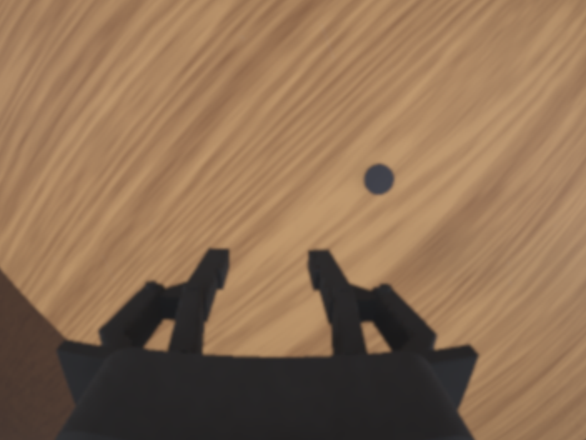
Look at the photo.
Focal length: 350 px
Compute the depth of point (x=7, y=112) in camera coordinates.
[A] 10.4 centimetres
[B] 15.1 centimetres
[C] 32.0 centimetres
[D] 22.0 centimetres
D
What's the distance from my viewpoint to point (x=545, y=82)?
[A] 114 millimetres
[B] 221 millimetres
B
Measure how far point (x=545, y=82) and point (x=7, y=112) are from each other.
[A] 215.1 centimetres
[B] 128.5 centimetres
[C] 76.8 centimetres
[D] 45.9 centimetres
D
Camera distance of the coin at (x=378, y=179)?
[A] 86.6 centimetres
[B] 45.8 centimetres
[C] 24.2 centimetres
C
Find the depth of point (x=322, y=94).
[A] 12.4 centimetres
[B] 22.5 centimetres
B
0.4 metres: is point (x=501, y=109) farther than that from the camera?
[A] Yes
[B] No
B
